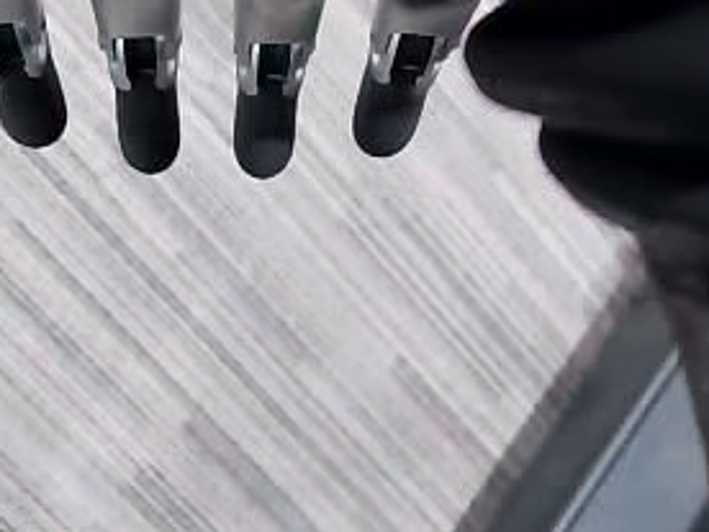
(1) I need to know: is the point at <39, 98> nearer the camera than the point at <253, 212> is? Answer yes or no.
Solution: yes
(2) Answer this for the image: the point at <242, 283> closer to the camera than the point at <584, 296>? Answer yes or no.
Solution: yes
(3) The point at <240, 484> from the point at <301, 407>, distance?
Solution: 3.5 inches
